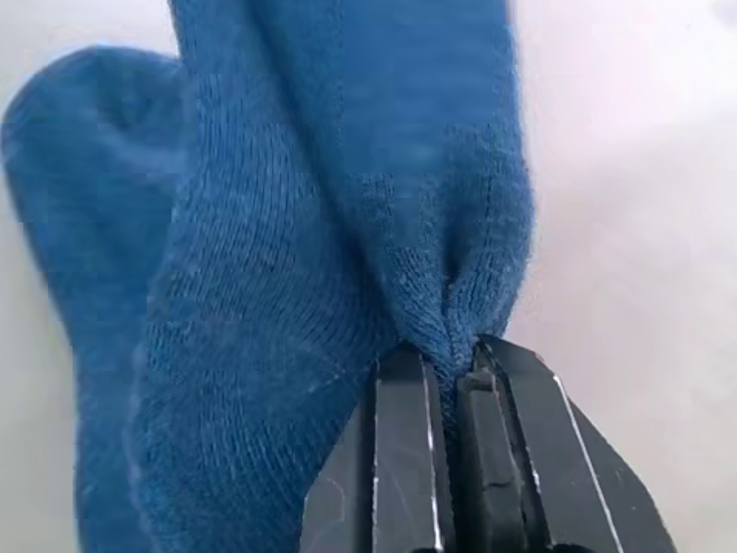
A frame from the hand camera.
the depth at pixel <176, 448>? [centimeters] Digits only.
8.5
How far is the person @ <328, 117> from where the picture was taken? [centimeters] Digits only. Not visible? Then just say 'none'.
none
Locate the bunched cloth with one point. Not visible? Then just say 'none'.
<349, 158>
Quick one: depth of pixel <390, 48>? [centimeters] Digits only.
10.9
